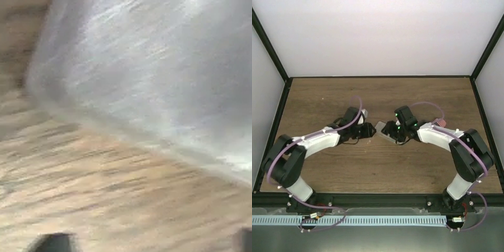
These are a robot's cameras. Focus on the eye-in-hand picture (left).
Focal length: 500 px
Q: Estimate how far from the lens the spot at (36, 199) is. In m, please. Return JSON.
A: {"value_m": 0.159}
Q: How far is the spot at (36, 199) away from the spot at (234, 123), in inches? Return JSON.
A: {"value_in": 2.6}
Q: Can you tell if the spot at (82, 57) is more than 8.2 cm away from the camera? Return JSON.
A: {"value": true}
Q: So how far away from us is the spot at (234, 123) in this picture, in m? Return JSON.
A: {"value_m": 0.153}
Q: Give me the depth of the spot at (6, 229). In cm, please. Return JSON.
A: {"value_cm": 15.5}
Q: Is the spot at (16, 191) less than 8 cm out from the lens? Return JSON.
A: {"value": false}
